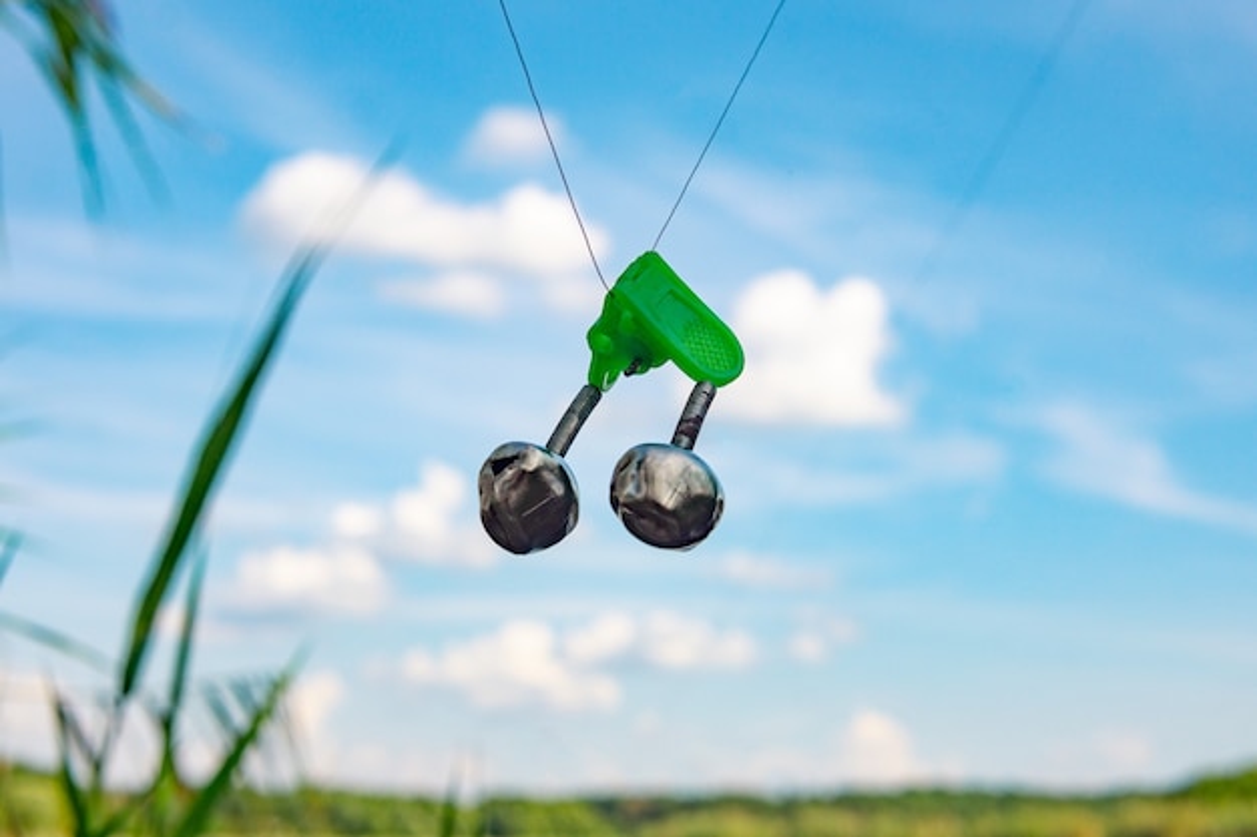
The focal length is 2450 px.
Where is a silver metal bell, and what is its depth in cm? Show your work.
Location: (535, 484)
Endpoints: (503, 546), (587, 386)
Size in the image = √((587 − 503)² + (546 − 386)²) = 181 px
True size ≈ 3.6 cm
Distance = focal length × true size ÷ size in the image = 2450 × 3.6 ÷ 181 = 48.7 cm
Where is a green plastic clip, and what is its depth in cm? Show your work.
Location: (659, 330)
Endpoints: (601, 314), (741, 352)
Size in the image = √((741 − 601)² + (352 − 314)²) = 145 px
True size ≈ 3.0 cm
Distance = focal length × true size ÷ size in the image = 2450 × 3.0 ÷ 145 = 50.7 cm
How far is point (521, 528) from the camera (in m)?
0.486
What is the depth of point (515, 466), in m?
0.485
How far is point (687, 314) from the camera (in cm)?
50.3
